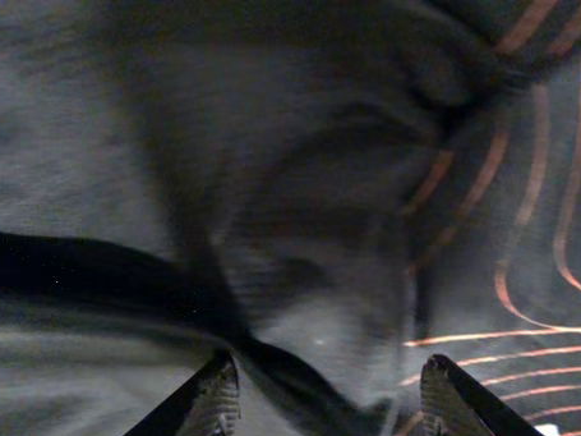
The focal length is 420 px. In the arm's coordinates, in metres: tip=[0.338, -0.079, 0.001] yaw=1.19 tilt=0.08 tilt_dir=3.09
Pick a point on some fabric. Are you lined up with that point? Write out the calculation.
Fabric: at (208, 133)
Spot straight below the gripper: (327, 351)
Offset right in the image ≈ -0.026 m
Offset up in the image ≈ 0.053 m
Image right, in the arm's axes = (cos(yaw), sin(yaw)) = (cos(1.19), sin(1.19)) = (0.372, 0.928)
Image up, in the arm's axes = (-sin(yaw), cos(yaw)) = (-0.928, 0.372)
Move = offset right * image right + offset up * image up = -0.026 * (0.372, 0.928) + 0.053 * (-0.928, 0.372) = (-0.059, -0.004) m
Goal = tip + move = (0.338, -0.079) + (-0.059, -0.004) = (0.279, -0.083) m
Distance to move = sqrt((-0.059)^2 + (-0.004)^2) = 0.059 m
Lined up (within 0.02 m)? 0.059 >= 0.02, so no
